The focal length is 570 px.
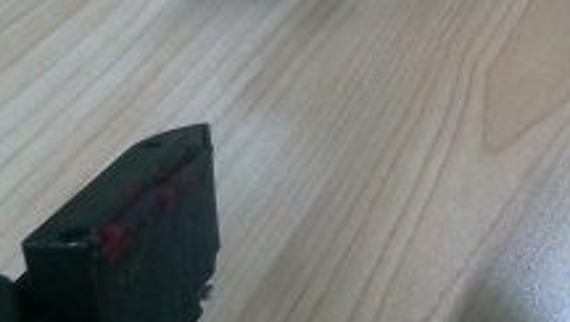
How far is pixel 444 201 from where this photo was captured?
12.8 cm

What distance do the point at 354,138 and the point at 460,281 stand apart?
4.1 centimetres

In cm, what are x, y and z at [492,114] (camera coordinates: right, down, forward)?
(5.3, -1.2, 13.9)

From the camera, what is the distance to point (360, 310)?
118mm

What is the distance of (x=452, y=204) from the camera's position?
128 mm

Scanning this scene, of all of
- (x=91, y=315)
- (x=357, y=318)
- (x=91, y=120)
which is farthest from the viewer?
(x=91, y=120)

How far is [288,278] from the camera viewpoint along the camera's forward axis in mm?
122

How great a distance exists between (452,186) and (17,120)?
101 mm

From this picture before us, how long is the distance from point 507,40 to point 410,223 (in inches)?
2.47

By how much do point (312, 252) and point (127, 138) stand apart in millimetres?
51

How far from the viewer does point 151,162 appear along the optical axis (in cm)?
8.4

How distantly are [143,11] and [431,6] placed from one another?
7.8 centimetres

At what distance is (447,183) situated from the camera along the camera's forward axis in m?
0.131

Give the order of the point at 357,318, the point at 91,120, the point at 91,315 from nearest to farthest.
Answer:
the point at 91,315, the point at 357,318, the point at 91,120

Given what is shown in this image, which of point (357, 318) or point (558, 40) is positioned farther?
point (558, 40)

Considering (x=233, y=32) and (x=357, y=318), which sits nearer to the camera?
(x=357, y=318)

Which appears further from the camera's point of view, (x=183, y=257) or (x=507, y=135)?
(x=507, y=135)

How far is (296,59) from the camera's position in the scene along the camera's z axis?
0.149 m

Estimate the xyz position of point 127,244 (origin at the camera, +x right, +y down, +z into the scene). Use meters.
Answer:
(-0.018, 0.010, 0.071)

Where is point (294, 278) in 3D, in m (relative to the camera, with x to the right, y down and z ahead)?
(0.002, 0.024, 0.122)

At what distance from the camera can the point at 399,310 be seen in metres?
0.117

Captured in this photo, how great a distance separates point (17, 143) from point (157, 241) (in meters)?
0.076

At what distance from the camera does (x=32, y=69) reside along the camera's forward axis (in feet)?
0.489
